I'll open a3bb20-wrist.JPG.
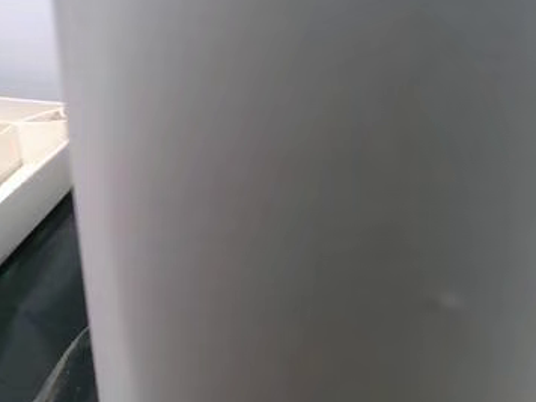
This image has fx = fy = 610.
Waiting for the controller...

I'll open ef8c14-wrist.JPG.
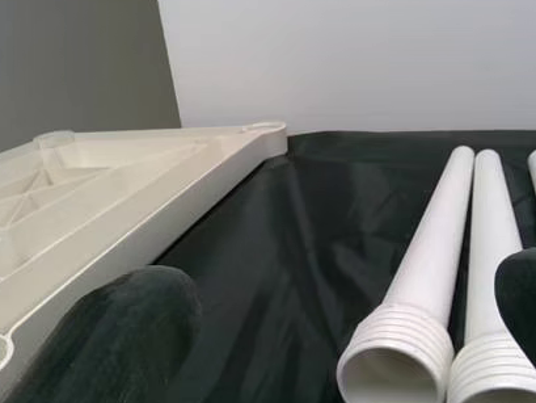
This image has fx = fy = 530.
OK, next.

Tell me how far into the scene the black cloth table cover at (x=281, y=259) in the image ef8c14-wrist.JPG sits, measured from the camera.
Roughly 379 millimetres.
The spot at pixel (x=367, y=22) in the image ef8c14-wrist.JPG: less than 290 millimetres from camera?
No.
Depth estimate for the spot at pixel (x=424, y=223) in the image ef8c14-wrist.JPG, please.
Roughly 348 millimetres.
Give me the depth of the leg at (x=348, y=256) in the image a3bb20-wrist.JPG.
Roughly 50 millimetres.
